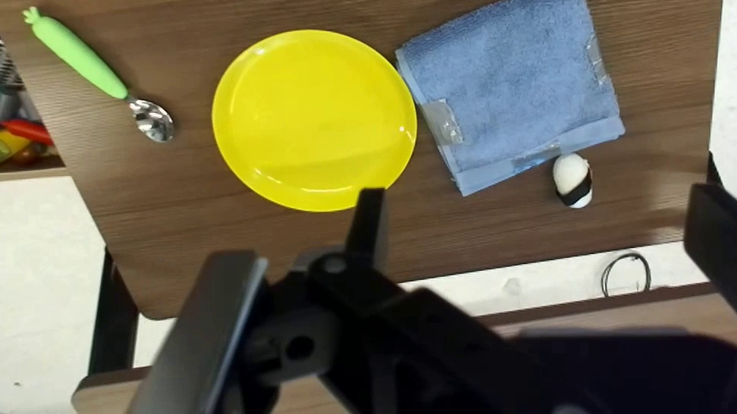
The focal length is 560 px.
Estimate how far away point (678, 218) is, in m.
0.603
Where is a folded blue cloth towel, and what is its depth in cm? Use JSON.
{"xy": [515, 73], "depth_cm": 49.9}
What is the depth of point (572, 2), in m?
0.466
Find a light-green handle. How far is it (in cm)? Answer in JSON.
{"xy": [97, 73], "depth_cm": 47.1}
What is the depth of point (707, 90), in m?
0.539
